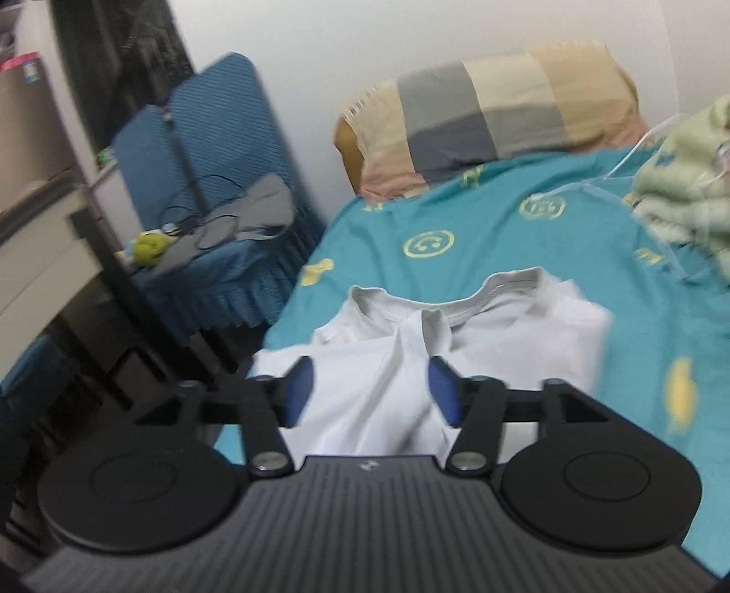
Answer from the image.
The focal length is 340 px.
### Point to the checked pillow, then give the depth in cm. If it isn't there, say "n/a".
[493, 119], 61.5 centimeters

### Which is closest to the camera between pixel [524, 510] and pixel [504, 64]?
Should be pixel [524, 510].

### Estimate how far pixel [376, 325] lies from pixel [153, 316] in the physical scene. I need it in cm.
Best guess: 52.9 centimeters.

